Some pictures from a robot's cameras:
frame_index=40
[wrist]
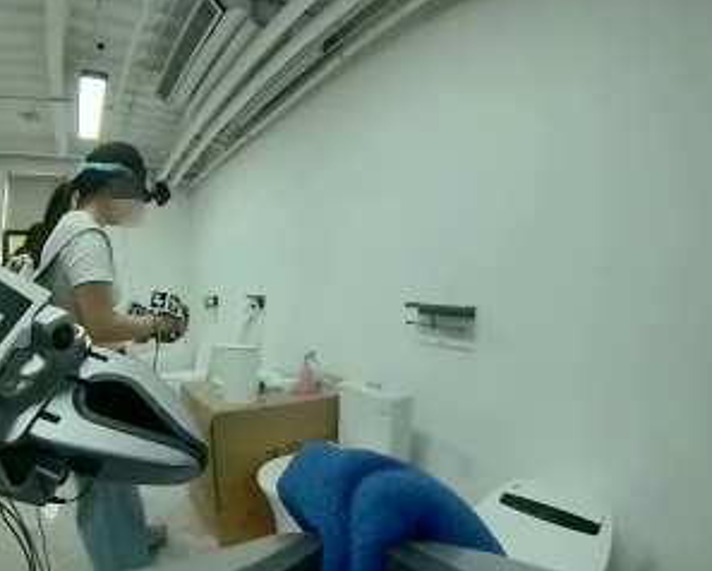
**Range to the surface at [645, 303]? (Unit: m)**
About 0.915 m.

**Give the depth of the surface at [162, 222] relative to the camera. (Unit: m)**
About 4.462 m.

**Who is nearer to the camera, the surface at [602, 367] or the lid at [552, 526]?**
The lid at [552, 526].

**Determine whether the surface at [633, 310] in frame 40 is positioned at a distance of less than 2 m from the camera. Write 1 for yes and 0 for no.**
1

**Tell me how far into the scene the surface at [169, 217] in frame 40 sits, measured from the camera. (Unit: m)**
About 4.512 m.

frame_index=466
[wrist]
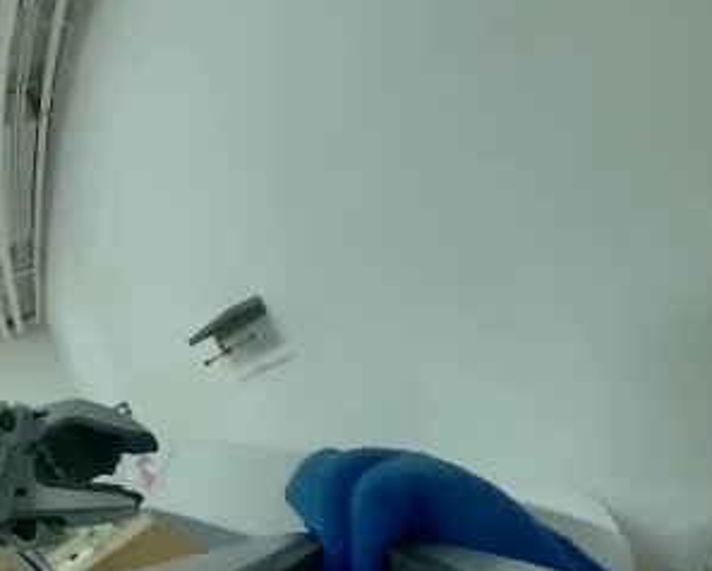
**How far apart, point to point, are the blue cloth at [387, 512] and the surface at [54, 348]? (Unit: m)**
About 5.068 m.

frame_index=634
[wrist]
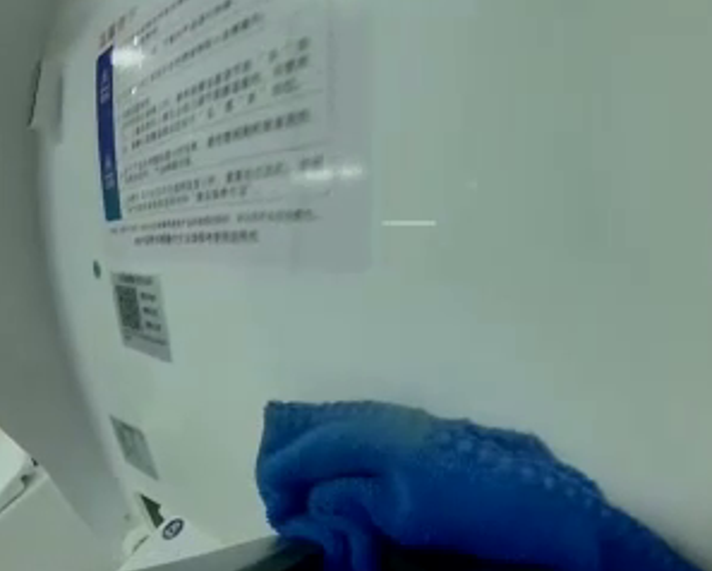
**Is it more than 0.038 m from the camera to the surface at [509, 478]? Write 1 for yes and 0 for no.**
1

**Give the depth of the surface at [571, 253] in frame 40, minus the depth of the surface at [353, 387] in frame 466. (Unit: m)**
0.324 m.

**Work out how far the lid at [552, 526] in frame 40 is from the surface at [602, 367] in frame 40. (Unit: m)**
About 0.515 m.

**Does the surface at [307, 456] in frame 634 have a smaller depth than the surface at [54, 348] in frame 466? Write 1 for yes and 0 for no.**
1

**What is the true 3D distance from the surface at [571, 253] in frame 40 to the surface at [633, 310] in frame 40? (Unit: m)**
About 0.277 m.

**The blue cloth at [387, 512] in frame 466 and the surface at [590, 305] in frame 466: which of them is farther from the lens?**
The surface at [590, 305] in frame 466.

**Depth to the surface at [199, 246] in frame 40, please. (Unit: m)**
About 4.369 m.

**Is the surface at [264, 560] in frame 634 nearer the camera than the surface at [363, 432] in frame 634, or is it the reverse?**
The surface at [264, 560] in frame 634.

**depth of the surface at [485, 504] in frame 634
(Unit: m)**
About 0.081 m.

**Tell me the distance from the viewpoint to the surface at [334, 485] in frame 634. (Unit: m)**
About 0.094 m.

